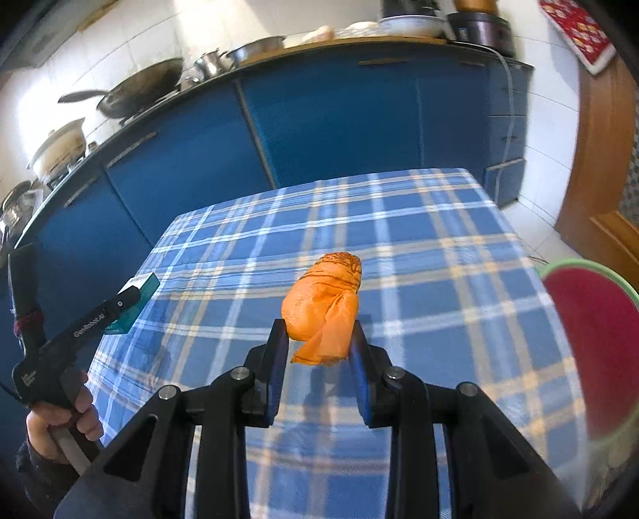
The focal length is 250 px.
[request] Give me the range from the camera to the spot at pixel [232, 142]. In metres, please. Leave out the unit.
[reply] 0.496
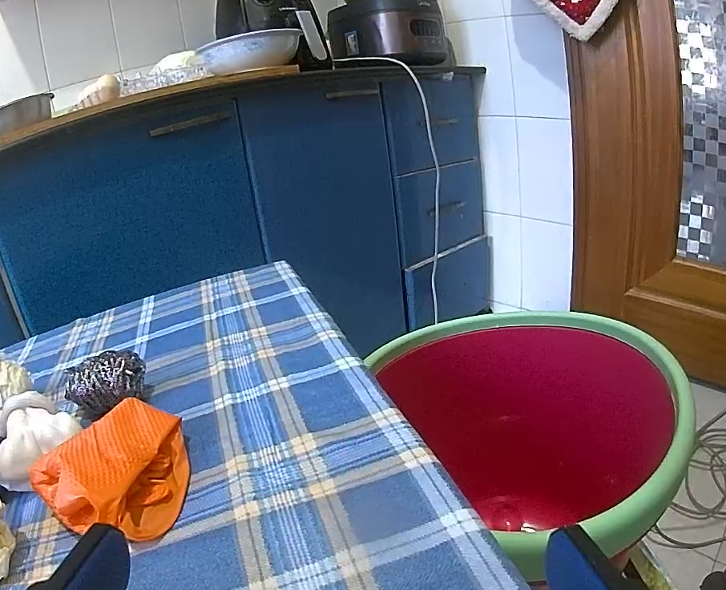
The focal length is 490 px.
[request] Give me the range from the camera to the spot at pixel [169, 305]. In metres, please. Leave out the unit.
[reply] 0.491
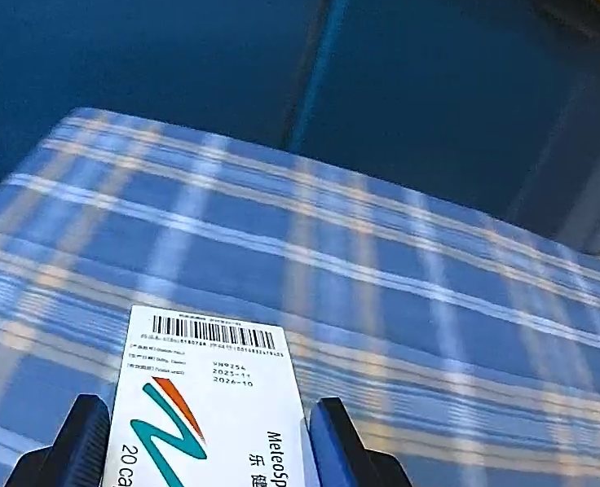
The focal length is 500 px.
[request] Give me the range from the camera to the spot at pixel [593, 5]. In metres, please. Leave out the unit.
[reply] 0.595
